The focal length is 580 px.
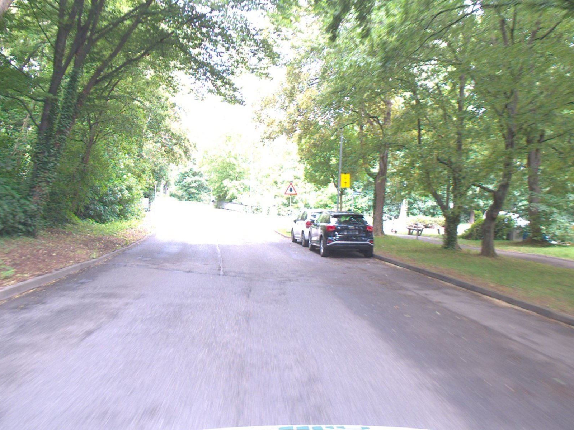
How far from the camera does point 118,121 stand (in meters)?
24.1

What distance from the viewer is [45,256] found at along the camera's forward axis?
1438cm

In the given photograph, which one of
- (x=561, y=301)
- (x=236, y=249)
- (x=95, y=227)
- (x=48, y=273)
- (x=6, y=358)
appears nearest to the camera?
(x=6, y=358)

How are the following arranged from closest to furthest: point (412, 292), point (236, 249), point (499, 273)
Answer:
1. point (412, 292)
2. point (499, 273)
3. point (236, 249)

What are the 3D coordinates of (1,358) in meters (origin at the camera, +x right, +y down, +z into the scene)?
(-2.89, 1.39, 5.91)

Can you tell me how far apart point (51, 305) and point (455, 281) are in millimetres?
8282

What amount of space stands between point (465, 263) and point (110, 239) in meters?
14.1

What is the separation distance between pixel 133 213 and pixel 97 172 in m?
7.51

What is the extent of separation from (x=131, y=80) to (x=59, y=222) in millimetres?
6834

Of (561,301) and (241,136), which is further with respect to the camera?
(241,136)

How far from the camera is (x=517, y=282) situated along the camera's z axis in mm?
12025

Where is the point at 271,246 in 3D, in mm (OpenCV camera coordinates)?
(-642, 1240, 24071)

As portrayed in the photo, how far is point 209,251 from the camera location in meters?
21.1

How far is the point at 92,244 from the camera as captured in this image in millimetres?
19966

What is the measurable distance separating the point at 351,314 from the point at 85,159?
19.9m

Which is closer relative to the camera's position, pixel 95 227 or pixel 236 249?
pixel 236 249

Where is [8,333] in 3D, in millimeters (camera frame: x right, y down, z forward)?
(-3422, 1392, 7179)

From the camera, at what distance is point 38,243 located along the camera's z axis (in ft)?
52.3

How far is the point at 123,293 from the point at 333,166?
28175mm

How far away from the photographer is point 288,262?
17.6 m

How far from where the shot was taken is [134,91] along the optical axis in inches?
1028

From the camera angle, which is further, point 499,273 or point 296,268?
point 296,268

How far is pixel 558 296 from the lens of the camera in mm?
10038
